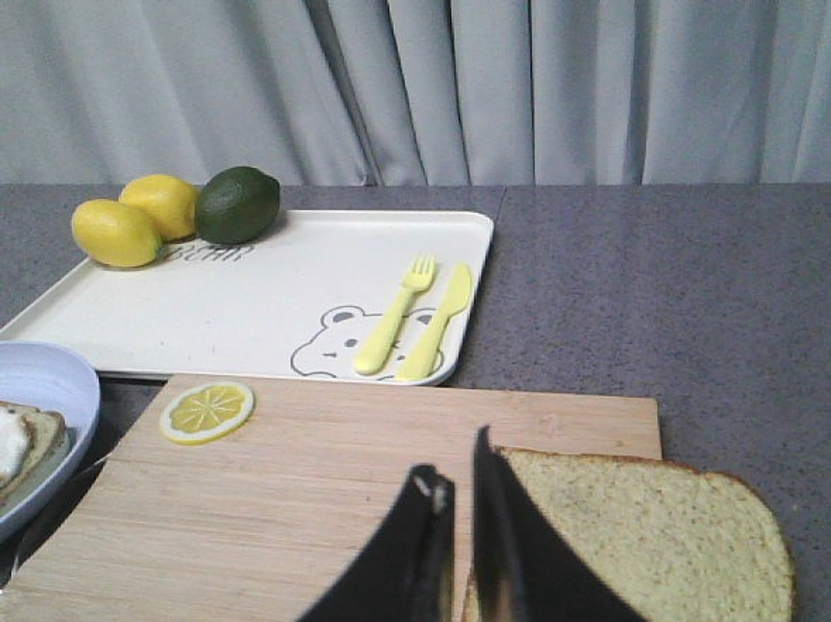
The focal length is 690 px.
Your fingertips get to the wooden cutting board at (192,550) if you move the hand 0.14 metres left, 0.17 metres down and 0.20 metres forward.
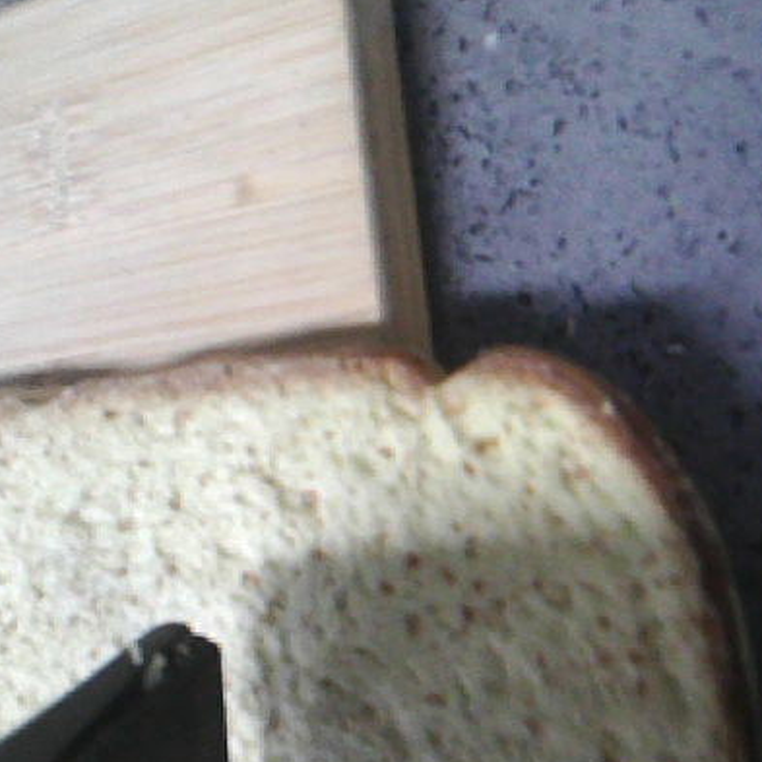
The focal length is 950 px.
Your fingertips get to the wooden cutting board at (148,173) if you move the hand 0.07 metres left, 0.05 metres up and 0.07 metres forward.
